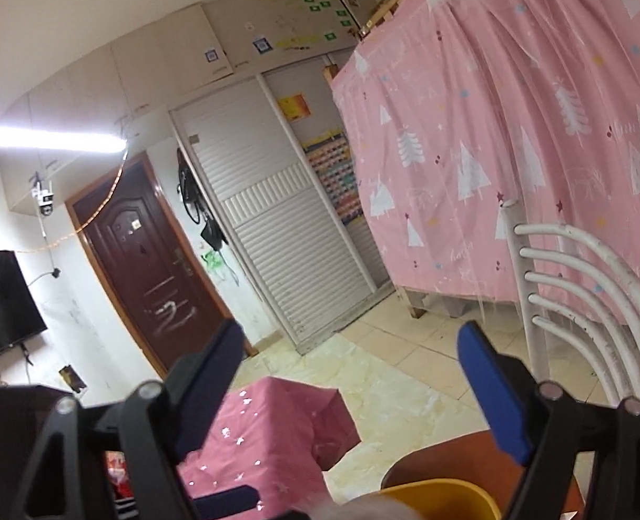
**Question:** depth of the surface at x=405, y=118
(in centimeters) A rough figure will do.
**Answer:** 136

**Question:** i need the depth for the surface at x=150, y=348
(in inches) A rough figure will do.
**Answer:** 101

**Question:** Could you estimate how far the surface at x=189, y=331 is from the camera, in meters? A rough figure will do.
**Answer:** 2.71

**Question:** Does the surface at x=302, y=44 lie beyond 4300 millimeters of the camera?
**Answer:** no

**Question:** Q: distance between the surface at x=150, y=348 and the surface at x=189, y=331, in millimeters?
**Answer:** 411

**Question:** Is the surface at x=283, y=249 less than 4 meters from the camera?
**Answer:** yes

